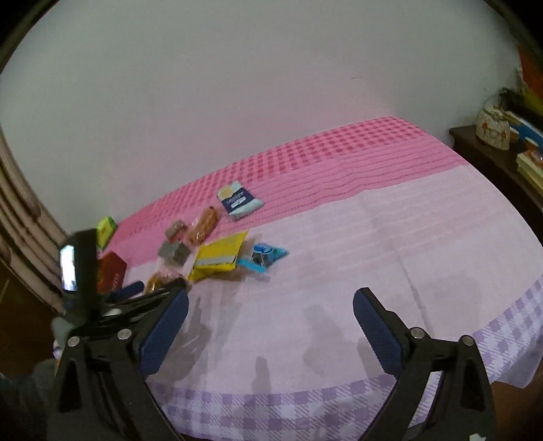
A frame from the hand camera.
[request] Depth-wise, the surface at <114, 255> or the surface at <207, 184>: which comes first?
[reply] Between the surface at <114, 255> and the surface at <207, 184>, the one more in the foreground is the surface at <114, 255>.
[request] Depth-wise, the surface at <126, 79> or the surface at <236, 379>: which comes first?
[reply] Between the surface at <126, 79> and the surface at <236, 379>, the one more in the foreground is the surface at <236, 379>.
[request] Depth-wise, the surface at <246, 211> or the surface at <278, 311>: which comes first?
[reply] Between the surface at <246, 211> and the surface at <278, 311>, the one more in the foreground is the surface at <278, 311>.
